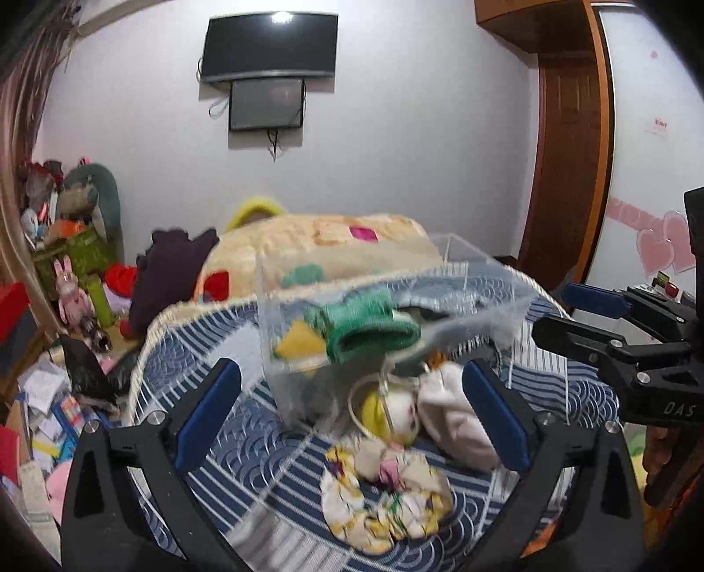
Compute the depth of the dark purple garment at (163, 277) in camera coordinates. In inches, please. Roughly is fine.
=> The depth is 23 inches.
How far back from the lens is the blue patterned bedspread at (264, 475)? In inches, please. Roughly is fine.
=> I'd estimate 6 inches.
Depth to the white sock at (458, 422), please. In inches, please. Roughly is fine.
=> Depth: 6 inches.
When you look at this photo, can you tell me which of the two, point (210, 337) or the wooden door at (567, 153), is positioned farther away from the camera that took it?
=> Probably the wooden door at (567, 153).
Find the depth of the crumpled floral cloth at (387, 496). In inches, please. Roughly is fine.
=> Its depth is about 5 inches.
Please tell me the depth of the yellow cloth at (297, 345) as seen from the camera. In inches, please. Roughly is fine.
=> 7 inches, roughly.
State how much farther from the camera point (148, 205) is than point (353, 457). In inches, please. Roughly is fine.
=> The gap is 41 inches.
